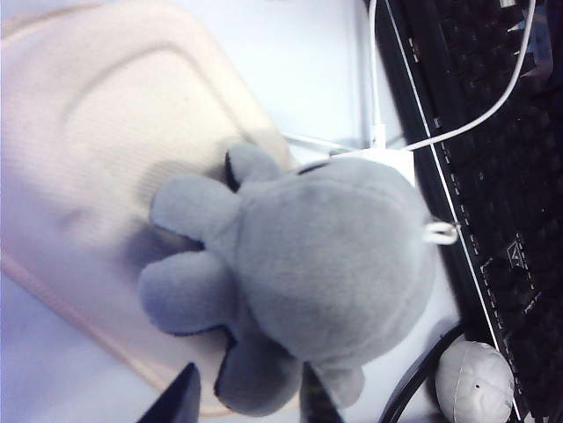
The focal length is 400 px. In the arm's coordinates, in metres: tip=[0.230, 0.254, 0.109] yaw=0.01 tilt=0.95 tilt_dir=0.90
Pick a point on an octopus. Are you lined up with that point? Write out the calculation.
Octopus: pixel (325, 264)
Going straight down, the gripper lands at: (242, 363)
Offset right in the picture ~ 0.007 m
Offset up in the picture ~ 0.024 m
Picture right, in the arm's axes = (cos(yaw), sin(yaw)) = (cos(0.01), sin(0.01)) = (1.000, 0.010)
Picture up, in the arm's axes = (-sin(yaw), cos(yaw)) = (-0.010, 1.000)
Move = offset right * picture right + offset up * picture up = 0.007 * (1.000, 0.010) + 0.024 * (-0.010, 1.000) = (0.007, 0.024) m
New position = tip + move = (0.230, 0.254) + (0.007, 0.024) = (0.237, 0.278) m
Length of the move = sqrt(0.007**2 + 0.024**2) = 0.025 m
Lined up (within 0.02 m)? 0.025 >= 0.02, so no
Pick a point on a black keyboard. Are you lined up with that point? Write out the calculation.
Black keyboard: pixel (493, 132)
Going straight down, the gripper lands at: (242, 363)
Offset right in the picture ~ 0.233 m
Offset up in the picture ~ 0.120 m
Picture right, in the arm's axes = (cos(yaw), sin(yaw)) = (cos(0.01), sin(0.01)) = (1.000, 0.010)
Picture up, in the arm's axes = (-sin(yaw), cos(yaw)) = (-0.010, 1.000)
Move = offset right * picture right + offset up * picture up = 0.233 * (1.000, 0.010) + 0.120 * (-0.010, 1.000) = (0.232, 0.122) m
New position = tip + move = (0.230, 0.254) + (0.232, 0.122) = (0.462, 0.376) m
Length of the move = sqrt(0.232**2 + 0.122**2) = 0.262 m
Lined up (within 0.02 m)? 0.262 >= 0.02, so no
